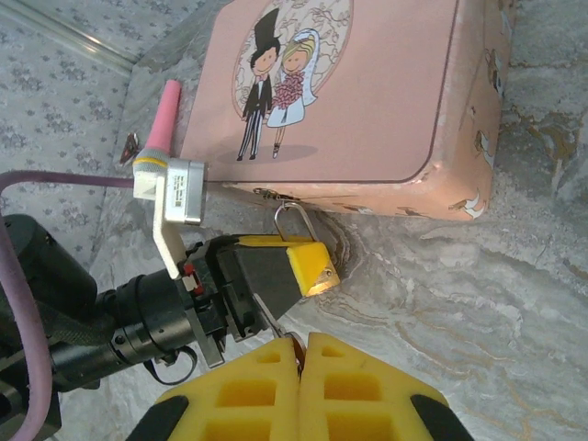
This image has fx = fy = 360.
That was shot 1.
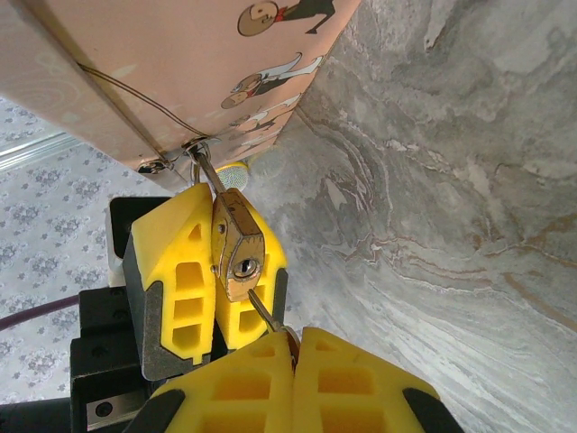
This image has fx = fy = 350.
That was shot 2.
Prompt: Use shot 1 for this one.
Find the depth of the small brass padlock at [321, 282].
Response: About 26.5 cm

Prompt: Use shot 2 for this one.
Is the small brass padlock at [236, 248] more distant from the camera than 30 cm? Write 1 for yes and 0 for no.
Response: 0

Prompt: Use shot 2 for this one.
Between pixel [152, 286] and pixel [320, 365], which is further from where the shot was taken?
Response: Pixel [152, 286]

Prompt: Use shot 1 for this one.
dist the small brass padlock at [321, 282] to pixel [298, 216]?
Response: About 8.1 cm

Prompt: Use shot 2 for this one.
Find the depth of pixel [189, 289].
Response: About 12.8 cm

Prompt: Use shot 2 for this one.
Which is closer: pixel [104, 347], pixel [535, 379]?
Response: Pixel [535, 379]

